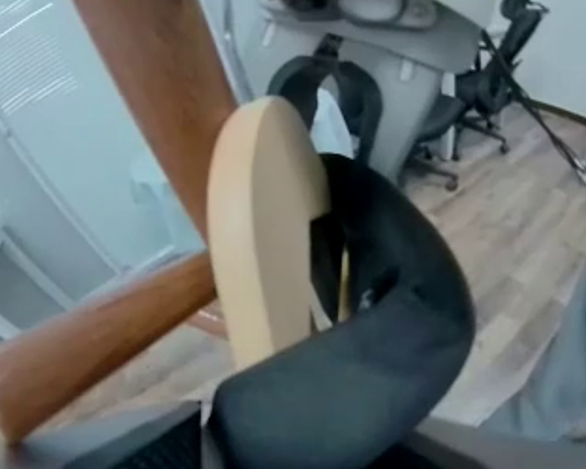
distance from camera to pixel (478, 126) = 1.83 m
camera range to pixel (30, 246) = 1.22 m
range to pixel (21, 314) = 1.28 m
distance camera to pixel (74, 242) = 1.36 m
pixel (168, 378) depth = 1.10 m
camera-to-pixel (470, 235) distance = 1.29 m
